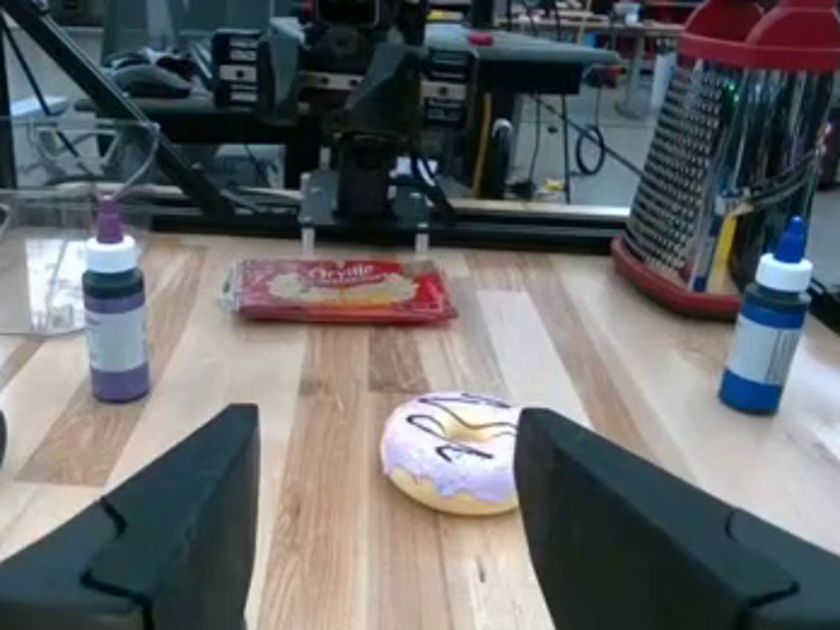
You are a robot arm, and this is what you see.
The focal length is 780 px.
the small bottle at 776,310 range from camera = 45.3 centimetres
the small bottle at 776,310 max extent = 11.8 centimetres
